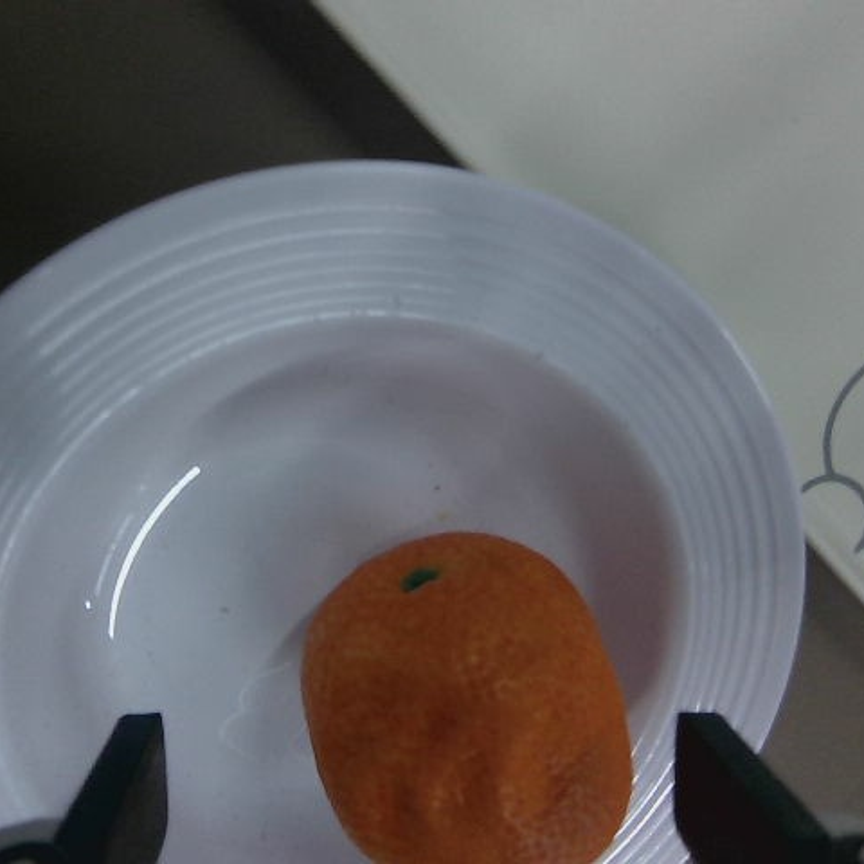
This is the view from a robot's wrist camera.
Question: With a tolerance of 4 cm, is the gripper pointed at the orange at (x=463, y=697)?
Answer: Yes

